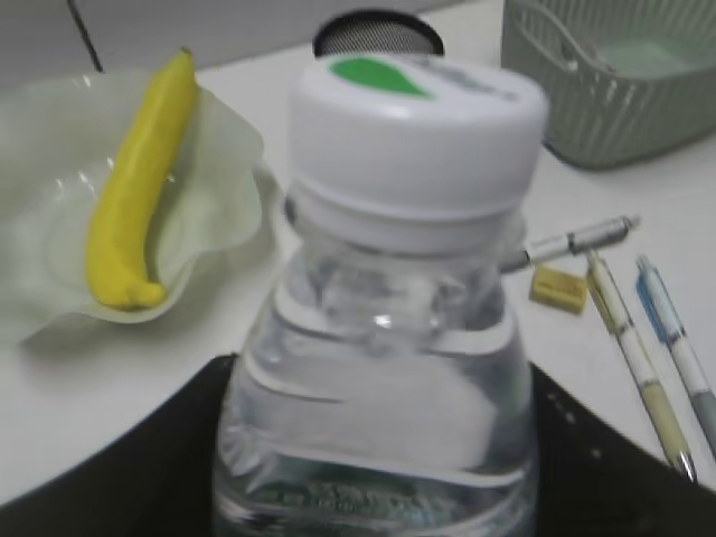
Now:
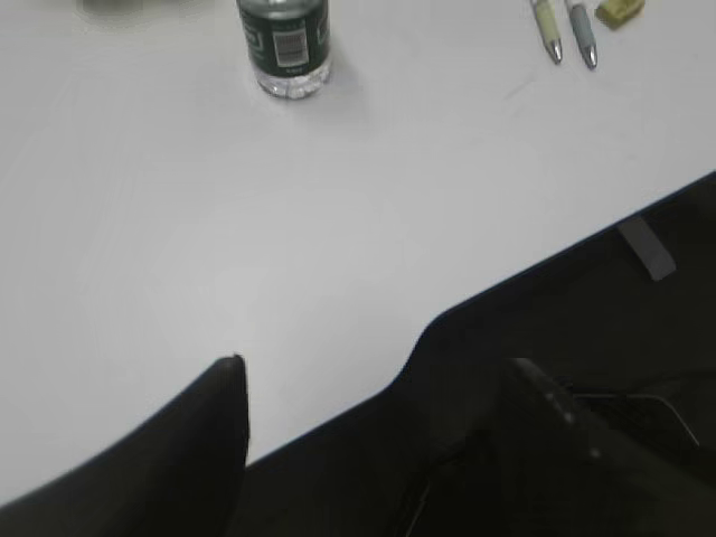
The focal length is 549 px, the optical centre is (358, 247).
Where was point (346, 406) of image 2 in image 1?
out of view
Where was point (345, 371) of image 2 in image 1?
out of view
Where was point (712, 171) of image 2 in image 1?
out of view
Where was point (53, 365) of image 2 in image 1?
out of view
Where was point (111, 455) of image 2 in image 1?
on the gripper
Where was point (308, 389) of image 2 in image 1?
out of view
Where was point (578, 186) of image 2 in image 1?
out of view
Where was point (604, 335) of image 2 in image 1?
out of view
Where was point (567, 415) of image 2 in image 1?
on the gripper
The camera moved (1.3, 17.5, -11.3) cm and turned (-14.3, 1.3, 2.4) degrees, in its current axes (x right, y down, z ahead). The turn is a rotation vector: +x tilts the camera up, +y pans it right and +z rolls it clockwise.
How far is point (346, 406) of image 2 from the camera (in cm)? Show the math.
In image 1: out of view, so can't triangulate
Depth ≈ 31.8 cm
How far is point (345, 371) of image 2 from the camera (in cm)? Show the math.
In image 1: out of view, so can't triangulate
Depth ≈ 32.6 cm
